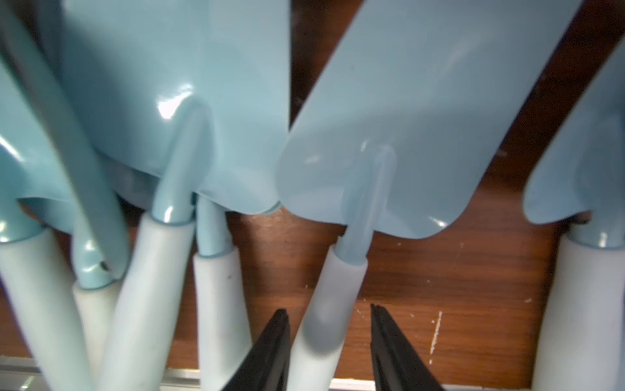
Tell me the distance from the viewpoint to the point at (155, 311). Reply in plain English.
The estimated depth of the point at (155, 311) from the camera is 85 mm.

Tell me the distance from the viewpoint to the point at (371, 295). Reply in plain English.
The estimated depth of the point at (371, 295) from the camera is 112 mm.

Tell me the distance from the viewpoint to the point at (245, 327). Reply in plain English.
The estimated depth of the point at (245, 327) from the camera is 99 mm.

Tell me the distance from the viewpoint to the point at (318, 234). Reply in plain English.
The estimated depth of the point at (318, 234) from the camera is 107 mm.

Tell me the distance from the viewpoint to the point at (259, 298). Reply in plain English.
The estimated depth of the point at (259, 298) from the camera is 118 mm.

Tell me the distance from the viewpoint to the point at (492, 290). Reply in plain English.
The estimated depth of the point at (492, 290) from the camera is 105 mm.

